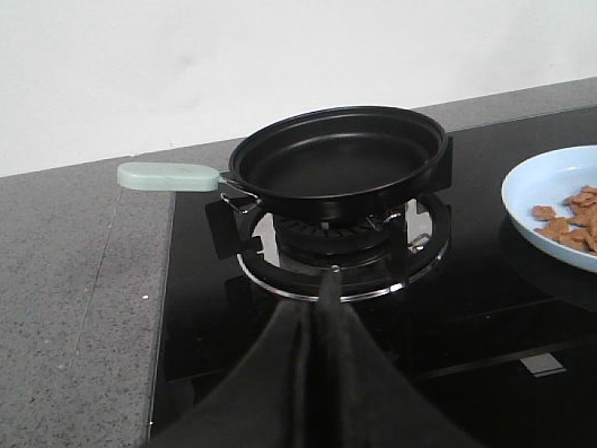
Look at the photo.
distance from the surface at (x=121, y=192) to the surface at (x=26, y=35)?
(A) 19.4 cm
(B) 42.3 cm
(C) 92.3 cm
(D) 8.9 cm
A
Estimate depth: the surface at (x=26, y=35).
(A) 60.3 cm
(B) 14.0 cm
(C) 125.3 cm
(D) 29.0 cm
A
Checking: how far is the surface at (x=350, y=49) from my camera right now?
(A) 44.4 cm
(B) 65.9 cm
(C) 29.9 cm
B
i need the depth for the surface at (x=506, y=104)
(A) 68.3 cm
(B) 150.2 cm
A
